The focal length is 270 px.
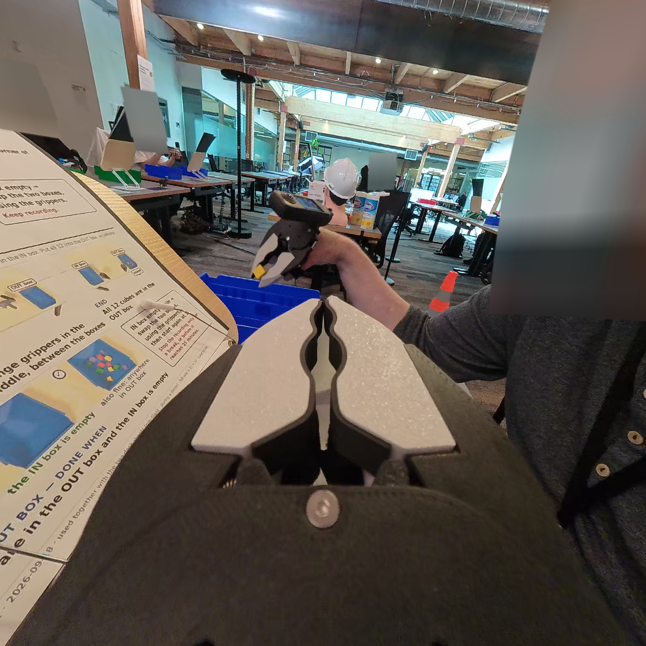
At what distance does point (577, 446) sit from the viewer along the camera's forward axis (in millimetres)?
287

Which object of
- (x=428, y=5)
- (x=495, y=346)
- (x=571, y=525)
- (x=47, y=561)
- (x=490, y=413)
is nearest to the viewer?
(x=47, y=561)

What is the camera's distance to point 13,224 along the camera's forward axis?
0.632ft

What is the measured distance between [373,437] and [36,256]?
0.866 ft

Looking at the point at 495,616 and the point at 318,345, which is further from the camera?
the point at 318,345

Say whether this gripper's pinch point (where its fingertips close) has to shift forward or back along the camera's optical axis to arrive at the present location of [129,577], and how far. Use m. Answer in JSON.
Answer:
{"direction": "back", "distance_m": 0.102}

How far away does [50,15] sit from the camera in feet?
14.411

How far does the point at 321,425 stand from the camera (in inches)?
17.24

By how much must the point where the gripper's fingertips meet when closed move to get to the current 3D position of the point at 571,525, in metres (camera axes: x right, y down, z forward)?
(0.257, 0.221, 0.139)

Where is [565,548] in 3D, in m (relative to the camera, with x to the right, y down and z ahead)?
(0.042, 0.039, 0.047)

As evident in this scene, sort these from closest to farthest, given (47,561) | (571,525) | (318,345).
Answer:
(47,561) < (571,525) < (318,345)

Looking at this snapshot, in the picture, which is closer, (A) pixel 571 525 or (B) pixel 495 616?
(B) pixel 495 616

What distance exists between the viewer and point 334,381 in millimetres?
80

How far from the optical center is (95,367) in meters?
0.190

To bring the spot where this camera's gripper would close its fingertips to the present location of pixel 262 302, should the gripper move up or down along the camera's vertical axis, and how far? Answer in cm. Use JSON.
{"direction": "up", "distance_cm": 4.0}

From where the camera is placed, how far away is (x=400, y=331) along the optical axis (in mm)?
493

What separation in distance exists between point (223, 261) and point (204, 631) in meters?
3.369

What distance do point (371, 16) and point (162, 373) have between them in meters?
4.596

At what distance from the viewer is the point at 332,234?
1.659ft

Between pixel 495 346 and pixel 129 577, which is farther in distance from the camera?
pixel 495 346

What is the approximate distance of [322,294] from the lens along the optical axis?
2.418 m

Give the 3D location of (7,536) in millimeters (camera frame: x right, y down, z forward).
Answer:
(-144, 97, 123)

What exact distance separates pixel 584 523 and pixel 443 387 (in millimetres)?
344

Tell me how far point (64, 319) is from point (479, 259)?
479.9 cm

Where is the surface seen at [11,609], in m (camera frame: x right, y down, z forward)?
(-0.131, 0.121, 0.114)

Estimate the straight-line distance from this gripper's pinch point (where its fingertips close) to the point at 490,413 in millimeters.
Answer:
1864

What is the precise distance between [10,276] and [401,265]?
14.061 ft
